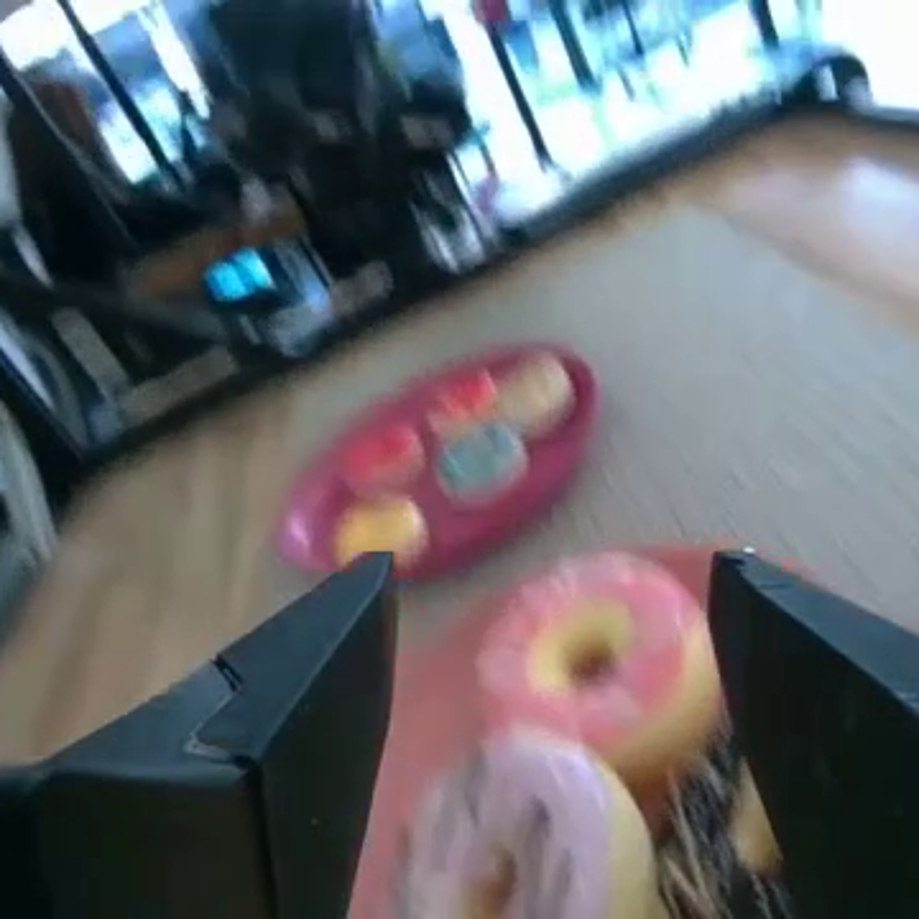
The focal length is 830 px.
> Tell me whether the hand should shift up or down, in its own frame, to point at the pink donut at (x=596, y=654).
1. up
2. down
2
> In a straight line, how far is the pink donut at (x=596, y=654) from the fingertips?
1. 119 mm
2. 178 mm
2
